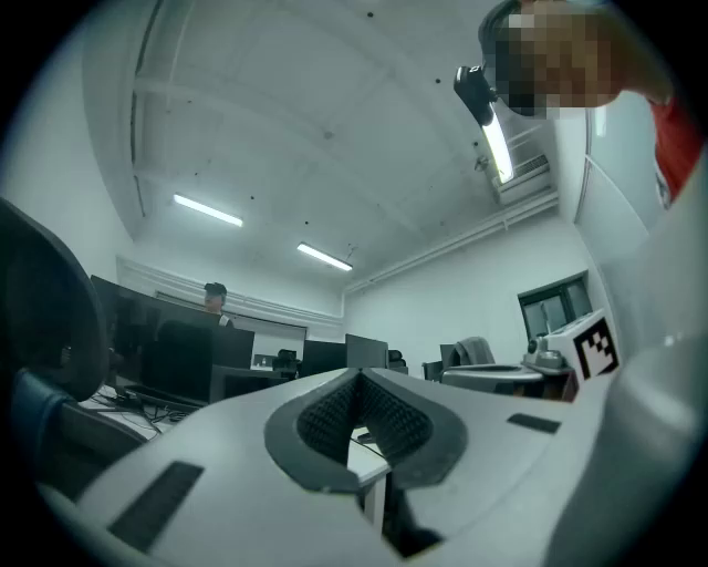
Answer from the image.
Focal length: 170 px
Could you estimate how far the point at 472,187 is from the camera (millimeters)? approx. 2157 mm
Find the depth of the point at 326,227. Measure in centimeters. approx. 315 cm
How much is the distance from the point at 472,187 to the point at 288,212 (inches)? approx. 126 in
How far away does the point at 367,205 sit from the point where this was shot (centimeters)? approx. 268 cm
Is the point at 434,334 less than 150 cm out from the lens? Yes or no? no
